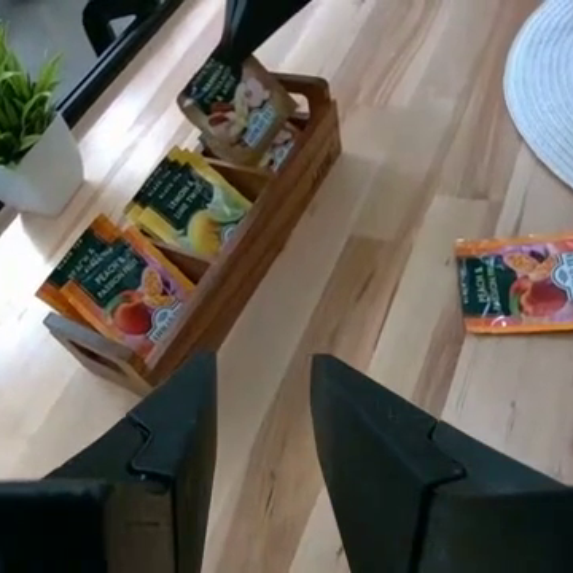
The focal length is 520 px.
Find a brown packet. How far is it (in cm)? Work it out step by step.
Position in the image: (237, 104)
Edge pixels: (196, 73), (273, 139)
Apparent size = √((273 − 196)² + (139 − 73)²) = 101 px
Physical size ≈ 6.8 cm
Distance from the camera = focal length × physical size / apparent size = 520 × 6.8 / 101 = 35.0 cm
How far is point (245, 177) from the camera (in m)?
0.352
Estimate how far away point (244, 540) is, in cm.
25.9
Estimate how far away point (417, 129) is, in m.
0.395
